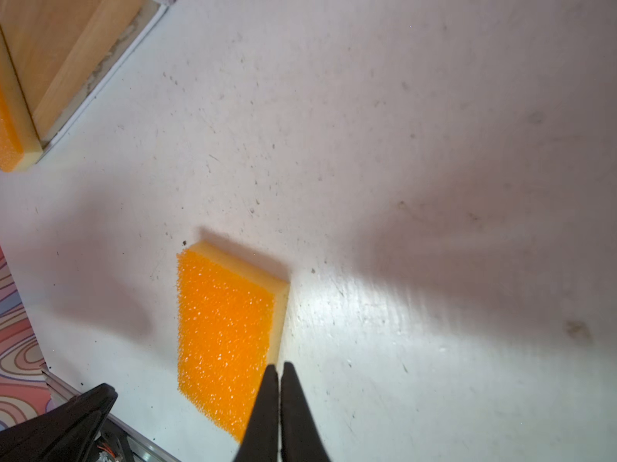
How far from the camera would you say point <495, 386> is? Around 109 millimetres.
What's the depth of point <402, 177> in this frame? Around 105 millimetres.
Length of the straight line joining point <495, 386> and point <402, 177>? Around 83 millimetres.
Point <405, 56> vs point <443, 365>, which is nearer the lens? Point <405, 56>.
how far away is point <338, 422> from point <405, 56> Around 169 millimetres.
